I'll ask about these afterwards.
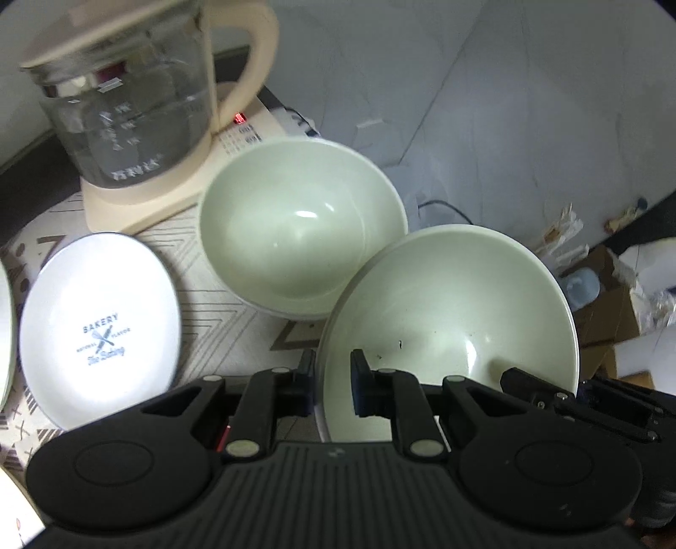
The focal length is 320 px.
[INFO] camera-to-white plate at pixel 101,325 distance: 0.218 m
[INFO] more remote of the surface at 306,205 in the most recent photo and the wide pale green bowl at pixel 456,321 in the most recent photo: the surface at 306,205 in the most recent photo
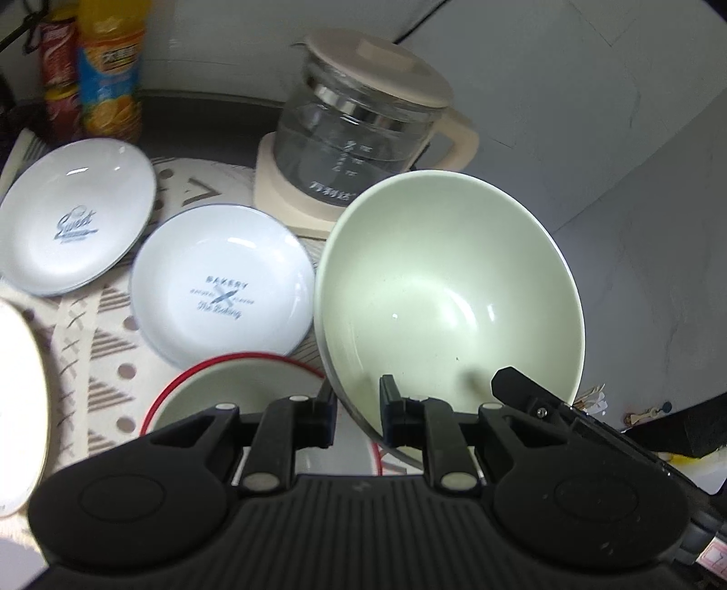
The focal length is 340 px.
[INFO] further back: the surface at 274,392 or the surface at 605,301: the surface at 605,301
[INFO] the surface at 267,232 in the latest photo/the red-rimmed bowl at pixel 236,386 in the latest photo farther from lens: the surface at 267,232 in the latest photo
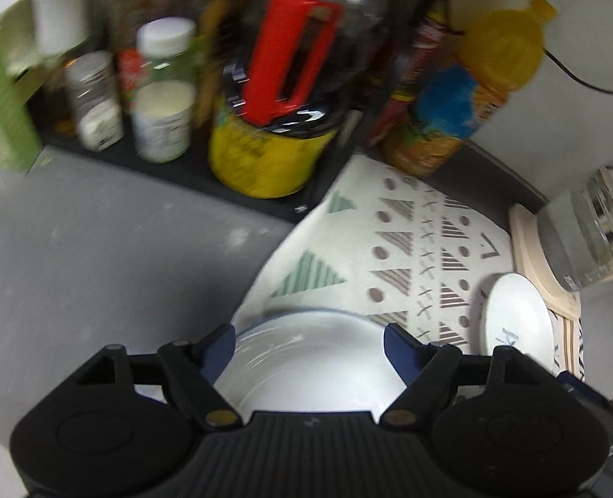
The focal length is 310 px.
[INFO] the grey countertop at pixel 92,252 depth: 0.220 m
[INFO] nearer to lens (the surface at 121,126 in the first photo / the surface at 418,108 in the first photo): the surface at 121,126 in the first photo
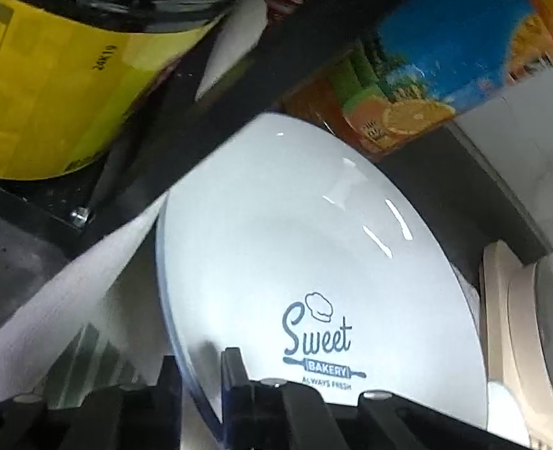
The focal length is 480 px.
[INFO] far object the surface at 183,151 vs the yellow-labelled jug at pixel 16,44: the surface at 183,151
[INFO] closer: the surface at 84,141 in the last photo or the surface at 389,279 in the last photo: the surface at 84,141 in the last photo
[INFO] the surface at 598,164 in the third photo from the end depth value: 0.575 m
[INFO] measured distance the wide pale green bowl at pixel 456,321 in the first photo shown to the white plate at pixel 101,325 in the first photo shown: 0.283 m
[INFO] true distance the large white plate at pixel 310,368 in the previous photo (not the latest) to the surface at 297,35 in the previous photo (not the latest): 0.227 m
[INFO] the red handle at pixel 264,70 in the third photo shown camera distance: 0.156 m
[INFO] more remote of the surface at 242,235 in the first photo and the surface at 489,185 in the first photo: the surface at 489,185 in the first photo
